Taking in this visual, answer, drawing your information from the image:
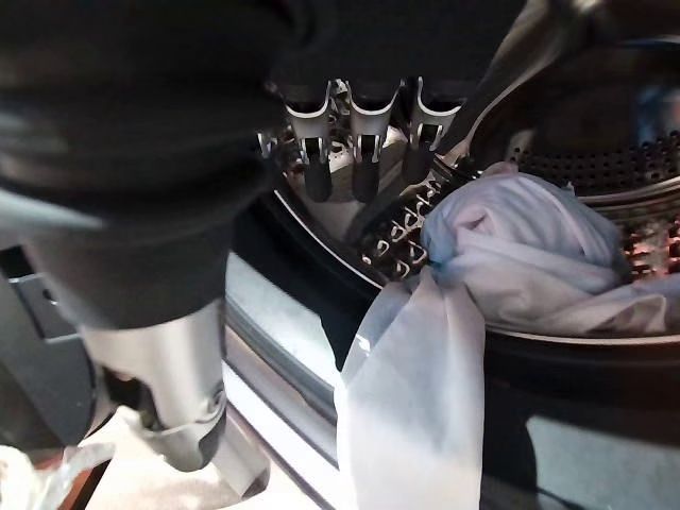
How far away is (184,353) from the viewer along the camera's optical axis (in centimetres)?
8.2

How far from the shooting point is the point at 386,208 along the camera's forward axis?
0.45 m

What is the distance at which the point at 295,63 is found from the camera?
0.221 ft

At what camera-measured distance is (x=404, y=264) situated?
40.0 centimetres

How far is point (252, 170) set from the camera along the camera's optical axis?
6.6 cm

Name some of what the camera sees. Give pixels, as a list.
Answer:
- pale blue garment [498,266]
- washing machine drum [627,181]

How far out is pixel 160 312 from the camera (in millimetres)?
72

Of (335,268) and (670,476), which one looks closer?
(670,476)

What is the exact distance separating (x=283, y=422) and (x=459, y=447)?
127mm

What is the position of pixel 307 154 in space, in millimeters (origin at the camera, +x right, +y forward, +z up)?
(-7, 145, 51)

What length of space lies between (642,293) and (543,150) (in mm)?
390

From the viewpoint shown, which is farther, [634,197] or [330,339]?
[634,197]

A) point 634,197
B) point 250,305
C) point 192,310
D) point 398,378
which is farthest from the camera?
point 634,197

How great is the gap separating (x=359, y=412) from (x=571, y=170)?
498mm

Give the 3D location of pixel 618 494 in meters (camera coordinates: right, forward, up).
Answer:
(0.086, 0.096, -0.065)

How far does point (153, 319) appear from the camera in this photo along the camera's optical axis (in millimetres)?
72

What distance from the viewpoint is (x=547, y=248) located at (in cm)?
20.7
